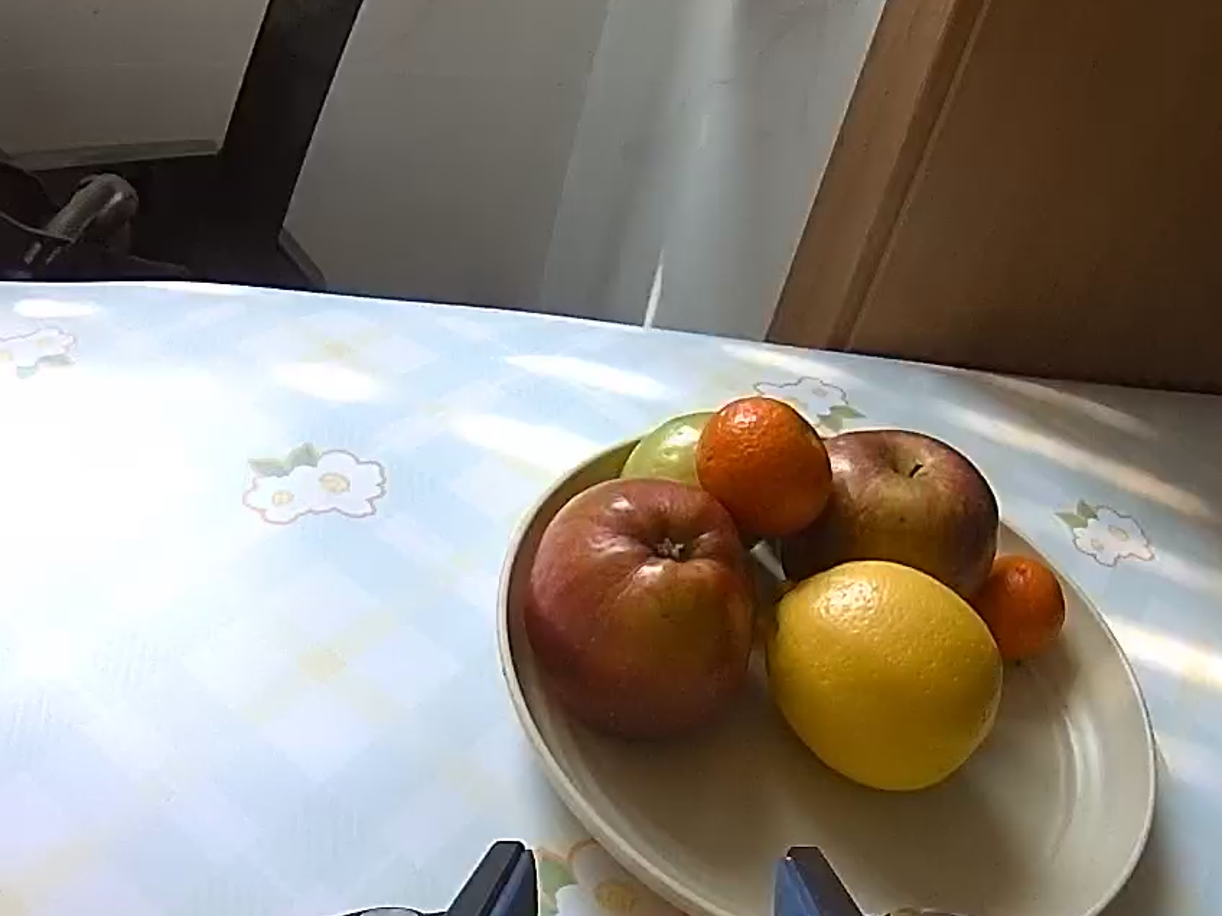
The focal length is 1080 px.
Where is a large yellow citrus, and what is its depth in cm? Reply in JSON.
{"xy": [882, 670], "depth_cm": 25.6}
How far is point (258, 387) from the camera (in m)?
0.36
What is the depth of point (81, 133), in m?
0.85
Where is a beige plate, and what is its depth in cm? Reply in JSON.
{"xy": [1042, 825], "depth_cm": 29.4}
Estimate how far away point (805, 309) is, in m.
0.53
